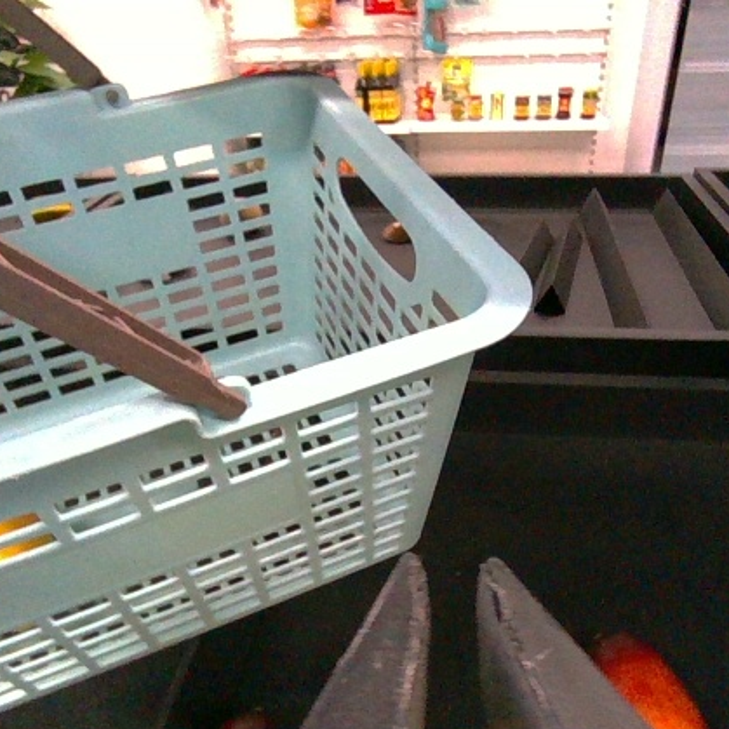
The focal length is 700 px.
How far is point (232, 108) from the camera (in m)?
0.42
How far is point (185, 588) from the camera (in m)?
0.32
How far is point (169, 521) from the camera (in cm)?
27.1
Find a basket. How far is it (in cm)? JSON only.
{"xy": [49, 521], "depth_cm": 23.7}
